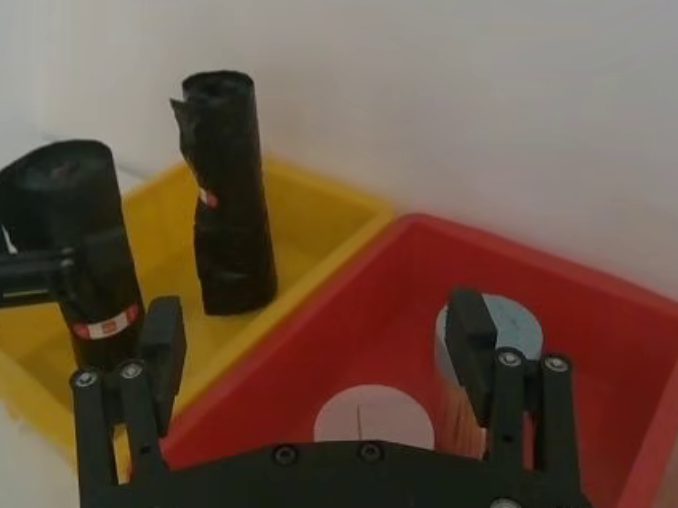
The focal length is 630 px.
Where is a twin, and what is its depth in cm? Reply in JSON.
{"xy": [223, 197], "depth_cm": 38.4}
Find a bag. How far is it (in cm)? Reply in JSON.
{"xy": [79, 245], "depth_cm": 29.4}
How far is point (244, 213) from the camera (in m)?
0.391
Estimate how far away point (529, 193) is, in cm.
36.9
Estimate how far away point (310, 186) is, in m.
0.457
